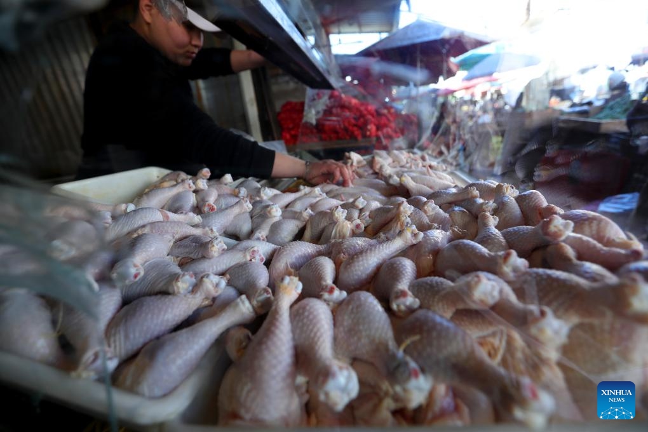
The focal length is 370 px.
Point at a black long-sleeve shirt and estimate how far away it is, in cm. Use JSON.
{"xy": [157, 114], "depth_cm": 104.7}
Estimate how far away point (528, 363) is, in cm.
43.5
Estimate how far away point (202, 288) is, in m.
0.562
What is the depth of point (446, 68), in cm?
151.6
